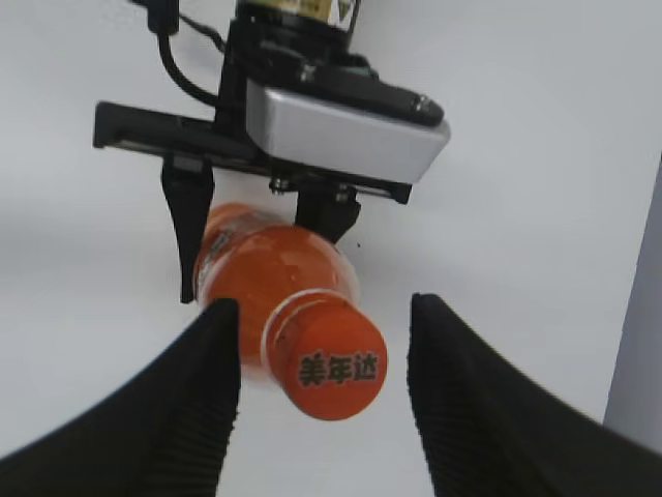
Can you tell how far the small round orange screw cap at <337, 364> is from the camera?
13.6 centimeters
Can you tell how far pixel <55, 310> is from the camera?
33.1 centimeters
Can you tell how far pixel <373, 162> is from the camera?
18.7 centimeters
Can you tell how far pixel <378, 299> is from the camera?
40.0 centimeters
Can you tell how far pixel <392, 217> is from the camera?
39.7 centimeters
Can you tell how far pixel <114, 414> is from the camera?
7.4 centimeters
